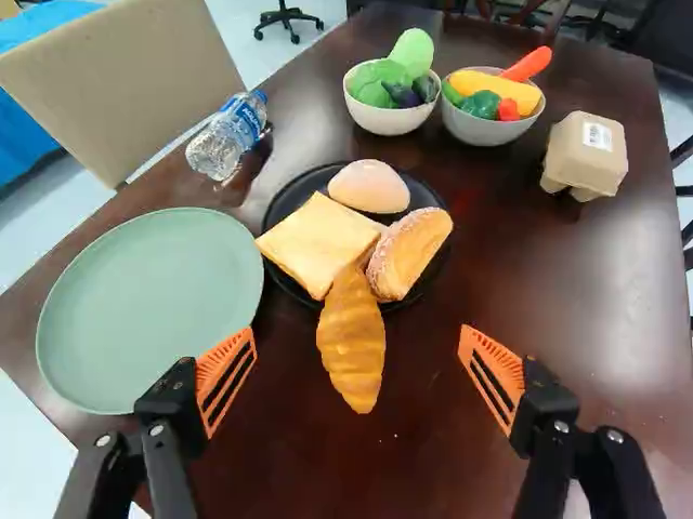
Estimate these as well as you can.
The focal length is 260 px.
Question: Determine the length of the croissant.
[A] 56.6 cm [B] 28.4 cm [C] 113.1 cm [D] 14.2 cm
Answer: D

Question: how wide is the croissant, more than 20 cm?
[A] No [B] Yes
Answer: A

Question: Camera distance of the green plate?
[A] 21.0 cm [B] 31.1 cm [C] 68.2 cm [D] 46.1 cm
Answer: B

